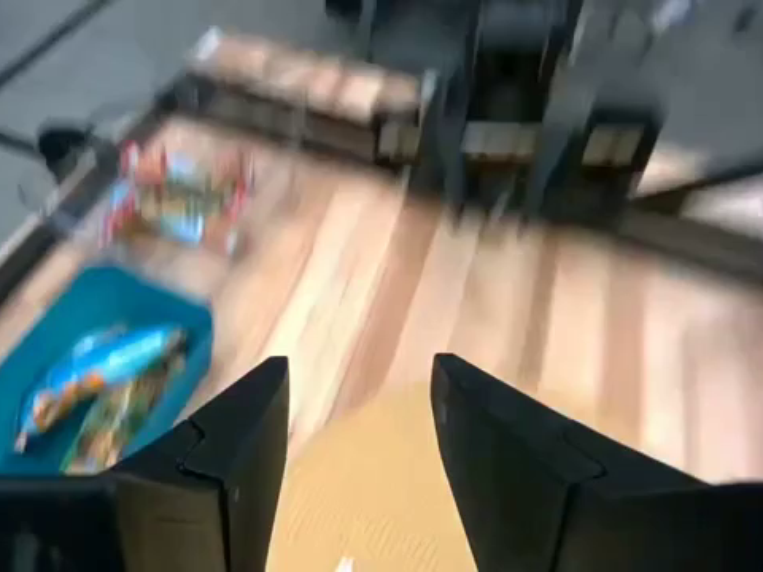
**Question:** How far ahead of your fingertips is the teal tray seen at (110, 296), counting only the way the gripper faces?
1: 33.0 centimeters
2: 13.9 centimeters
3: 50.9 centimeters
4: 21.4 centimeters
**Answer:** 1

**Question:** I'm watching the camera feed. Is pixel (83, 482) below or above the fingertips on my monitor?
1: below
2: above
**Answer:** 1

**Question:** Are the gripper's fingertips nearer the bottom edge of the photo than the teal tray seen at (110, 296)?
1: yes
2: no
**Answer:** 1

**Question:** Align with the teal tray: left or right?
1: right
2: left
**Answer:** 2

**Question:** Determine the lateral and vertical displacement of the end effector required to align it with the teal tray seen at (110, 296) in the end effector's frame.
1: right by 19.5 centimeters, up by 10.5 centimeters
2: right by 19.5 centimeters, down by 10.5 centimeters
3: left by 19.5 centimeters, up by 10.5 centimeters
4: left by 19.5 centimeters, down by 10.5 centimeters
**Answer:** 4

